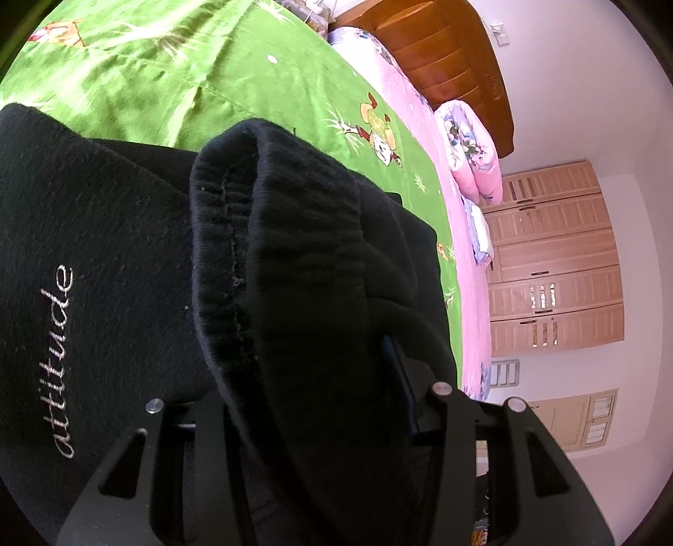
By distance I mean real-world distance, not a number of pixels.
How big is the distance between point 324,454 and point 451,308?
0.452 m

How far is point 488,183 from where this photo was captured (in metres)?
1.332

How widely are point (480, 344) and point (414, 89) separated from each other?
4.896ft

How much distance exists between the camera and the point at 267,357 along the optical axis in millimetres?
76

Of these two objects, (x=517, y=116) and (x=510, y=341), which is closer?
(x=517, y=116)

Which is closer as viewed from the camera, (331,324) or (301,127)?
(331,324)

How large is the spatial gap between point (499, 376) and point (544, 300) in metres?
1.217

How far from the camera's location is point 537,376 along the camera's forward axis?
228.1 cm

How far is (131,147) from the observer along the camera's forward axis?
0.071 m

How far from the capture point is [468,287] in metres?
1.098

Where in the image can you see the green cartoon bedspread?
[253,84]

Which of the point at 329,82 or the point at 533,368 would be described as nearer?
the point at 329,82

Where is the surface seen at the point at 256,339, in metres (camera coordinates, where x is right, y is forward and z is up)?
(-0.024, 0.075, -0.019)

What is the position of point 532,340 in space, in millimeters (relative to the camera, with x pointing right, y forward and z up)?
(2069, 2095, -676)

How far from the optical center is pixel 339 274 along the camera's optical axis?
9.5 centimetres

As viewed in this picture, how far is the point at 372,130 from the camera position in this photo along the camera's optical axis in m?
0.310

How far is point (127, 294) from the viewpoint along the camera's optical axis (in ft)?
0.246

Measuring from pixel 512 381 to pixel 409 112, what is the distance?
3.254 metres
